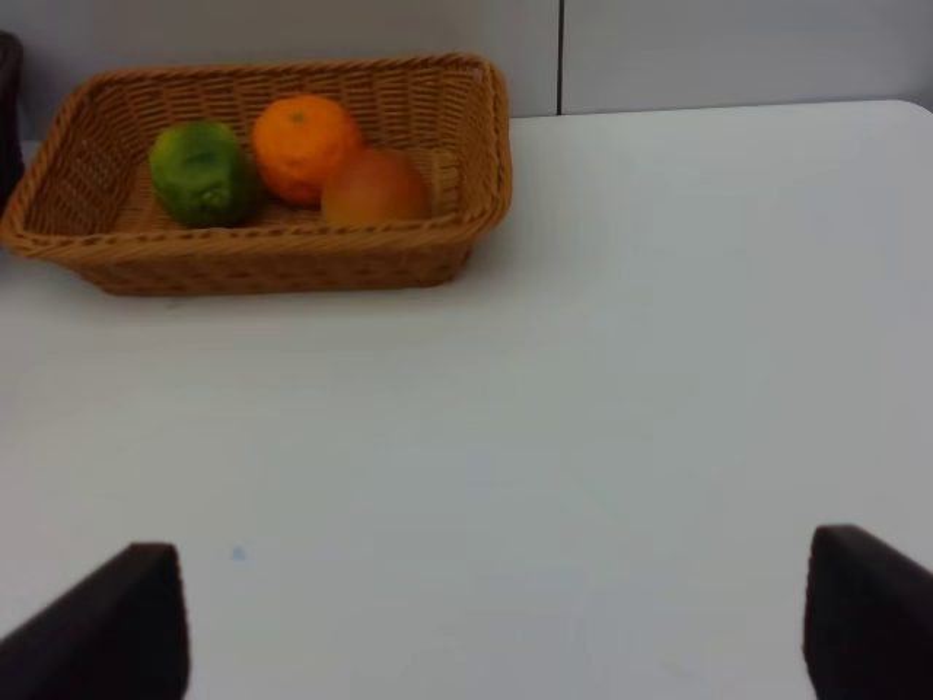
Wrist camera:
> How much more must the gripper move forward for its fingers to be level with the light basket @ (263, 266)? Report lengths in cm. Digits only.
39.8
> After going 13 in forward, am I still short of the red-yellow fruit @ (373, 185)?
Yes
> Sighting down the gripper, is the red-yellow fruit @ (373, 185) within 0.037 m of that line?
No
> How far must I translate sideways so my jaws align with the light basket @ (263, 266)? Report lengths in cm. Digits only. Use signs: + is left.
+12.0
